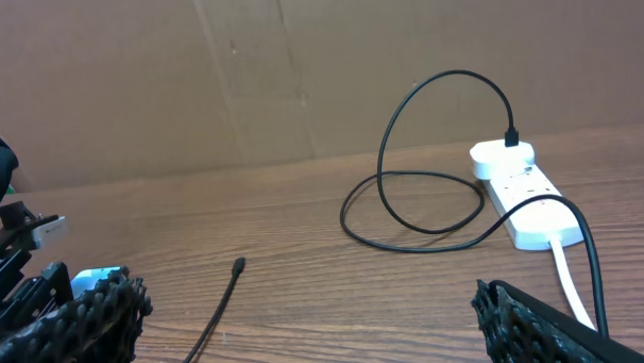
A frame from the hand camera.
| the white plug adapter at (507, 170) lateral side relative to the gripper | right |
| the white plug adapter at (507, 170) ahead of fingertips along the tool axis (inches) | 11.9 |
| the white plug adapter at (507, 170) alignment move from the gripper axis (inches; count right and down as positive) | 8.8, 3.9 |
